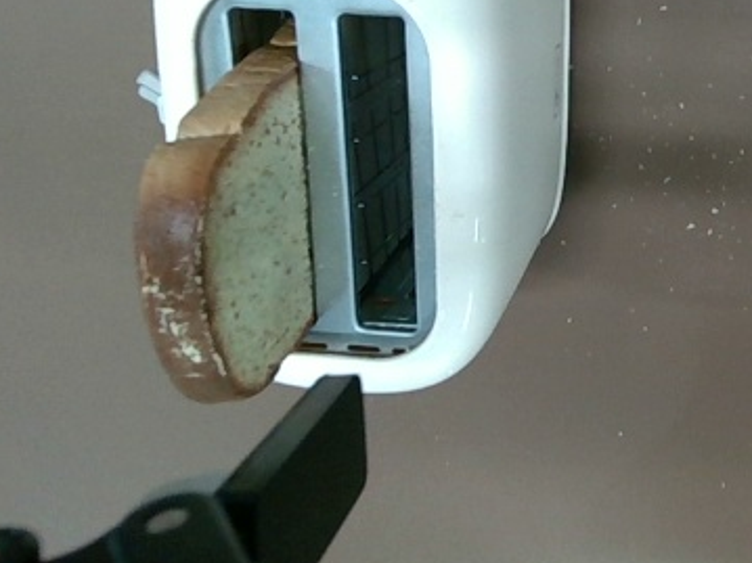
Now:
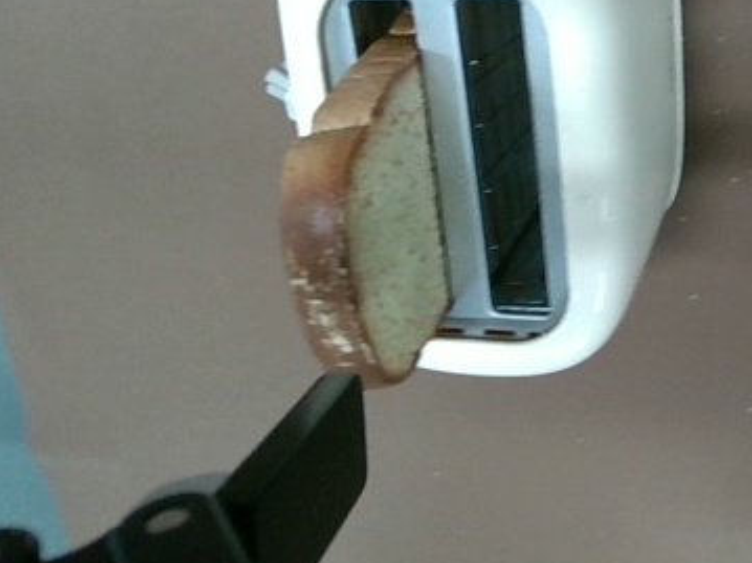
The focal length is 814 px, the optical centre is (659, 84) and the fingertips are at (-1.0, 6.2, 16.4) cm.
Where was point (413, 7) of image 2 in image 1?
[296, 19]
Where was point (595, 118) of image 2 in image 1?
[473, 139]
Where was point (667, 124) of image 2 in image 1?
[548, 149]
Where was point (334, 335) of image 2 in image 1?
[184, 345]
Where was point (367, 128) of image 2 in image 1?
[236, 137]
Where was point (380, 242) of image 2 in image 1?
[241, 253]
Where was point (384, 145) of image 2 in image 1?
[253, 155]
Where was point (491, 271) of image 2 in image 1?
[359, 286]
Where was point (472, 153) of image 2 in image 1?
[346, 168]
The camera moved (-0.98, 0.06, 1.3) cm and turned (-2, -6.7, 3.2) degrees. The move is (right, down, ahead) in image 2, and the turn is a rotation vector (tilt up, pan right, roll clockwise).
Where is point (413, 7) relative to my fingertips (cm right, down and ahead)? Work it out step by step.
Match in image 1: (296, 19)
Lens distortion: small, but the point shifts too little to triangulate reliably
Depth: about 31.6 cm
Right of the camera = (x - centre x) * depth / focal length = (413 - 659) * 31.6 / 814 = -9.5 cm
Down from the camera = (y - centre y) * depth / focal length = (7 - 84) * 31.6 / 814 = -3.0 cm
Offset = (right, down, depth) - fingertips = (-9.5, -3.0, 31.6) - (-1.0, 6.2, 16.4) = (-8.5, -9.2, 15.2) cm
Between the fingers? no
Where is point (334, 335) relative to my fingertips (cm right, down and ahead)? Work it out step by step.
Match in image 1: (184, 345)
Lens distortion: small, but the point shifts too little to triangulate reliably
Depth: about 24.8 cm
Right of the camera = (x - centre x) * depth / focal length = (334 - 659) * 24.8 / 814 = -9.9 cm
Down from the camera = (y - centre y) * depth / focal length = (335 - 84) * 24.8 / 814 = 7.6 cm
Offset = (right, down, depth) - fingertips = (-9.9, 7.6, 24.8) - (-1.0, 6.2, 16.4) = (-8.9, 1.4, 8.4) cm
Between the fingers? no
